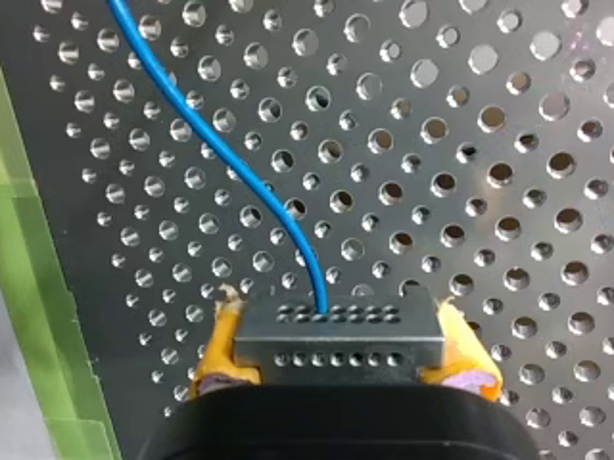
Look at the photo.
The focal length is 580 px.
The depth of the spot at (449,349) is 5 inches.
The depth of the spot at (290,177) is 9 inches.
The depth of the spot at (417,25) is 8 inches.
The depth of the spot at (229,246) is 10 inches.
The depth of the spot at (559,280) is 8 inches.
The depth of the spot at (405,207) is 9 inches.
